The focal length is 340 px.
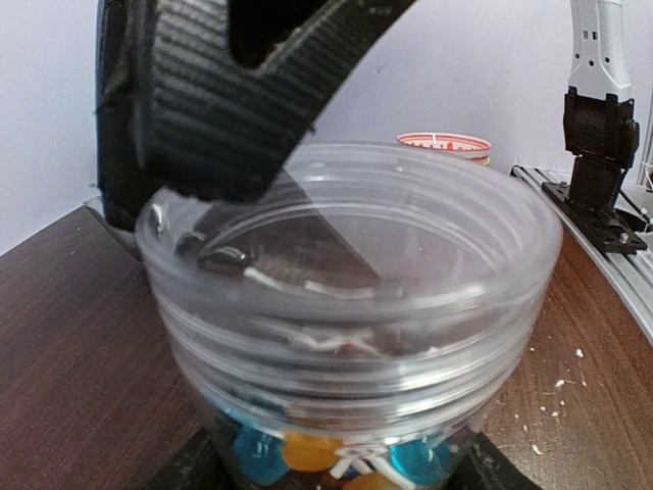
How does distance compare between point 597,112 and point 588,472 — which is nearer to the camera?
point 588,472

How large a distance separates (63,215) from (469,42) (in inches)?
28.88

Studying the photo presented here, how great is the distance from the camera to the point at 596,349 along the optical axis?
0.548 ft

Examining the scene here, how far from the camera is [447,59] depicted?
19.02 inches

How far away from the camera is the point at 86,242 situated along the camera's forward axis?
13.25 inches

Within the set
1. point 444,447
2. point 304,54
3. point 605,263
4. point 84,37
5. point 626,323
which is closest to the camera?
point 304,54

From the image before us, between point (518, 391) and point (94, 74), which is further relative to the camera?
point (94, 74)

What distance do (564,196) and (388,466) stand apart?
0.446 metres

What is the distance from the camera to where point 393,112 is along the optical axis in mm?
543

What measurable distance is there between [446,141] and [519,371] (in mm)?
322

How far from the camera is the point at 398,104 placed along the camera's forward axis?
21.07 inches

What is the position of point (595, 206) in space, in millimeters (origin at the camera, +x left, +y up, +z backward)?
(-301, 56, -317)

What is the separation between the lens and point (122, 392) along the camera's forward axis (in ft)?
0.518

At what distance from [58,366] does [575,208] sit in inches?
20.13

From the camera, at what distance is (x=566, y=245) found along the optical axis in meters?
0.288

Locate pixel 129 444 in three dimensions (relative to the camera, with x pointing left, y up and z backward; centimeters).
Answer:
(10.0, -9.2, -12.9)

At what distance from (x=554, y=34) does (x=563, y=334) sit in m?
0.534

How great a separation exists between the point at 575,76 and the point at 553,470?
1.184ft

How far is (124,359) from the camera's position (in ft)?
0.592

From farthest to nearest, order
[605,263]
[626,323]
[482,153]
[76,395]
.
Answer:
[482,153], [605,263], [626,323], [76,395]

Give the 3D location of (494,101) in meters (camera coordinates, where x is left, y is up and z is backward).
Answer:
(-0.270, 0.261, -0.500)

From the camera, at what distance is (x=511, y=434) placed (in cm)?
13.1

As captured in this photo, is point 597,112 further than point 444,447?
Yes
